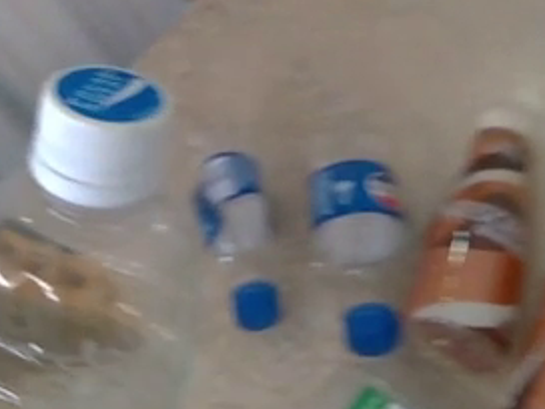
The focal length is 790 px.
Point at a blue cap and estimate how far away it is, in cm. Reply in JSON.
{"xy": [371, 321], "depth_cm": 43.7}
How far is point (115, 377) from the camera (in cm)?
21.0
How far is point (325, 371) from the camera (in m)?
0.479
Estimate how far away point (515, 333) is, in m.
0.421
